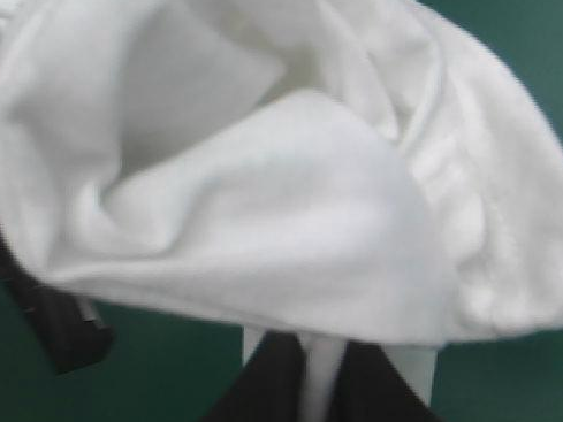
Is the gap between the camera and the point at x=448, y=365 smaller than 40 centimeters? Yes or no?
yes
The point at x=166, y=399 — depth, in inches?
In camera coordinates, the point at x=166, y=399 has a depth of 12.8 inches.
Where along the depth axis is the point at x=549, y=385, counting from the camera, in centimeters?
Relative to the camera, the point at x=549, y=385 sits at a depth of 22.1 centimeters.
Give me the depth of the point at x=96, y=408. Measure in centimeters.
The point at x=96, y=408 lies at roughly 34.8 centimeters from the camera.
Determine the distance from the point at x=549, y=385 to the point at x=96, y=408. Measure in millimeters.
The vector from the point at x=549, y=385 to the point at x=96, y=408 has a length of 255 millimeters.
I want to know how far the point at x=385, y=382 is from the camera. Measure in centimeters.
Along the camera's viewing axis, the point at x=385, y=382 is 9.0 centimeters out.
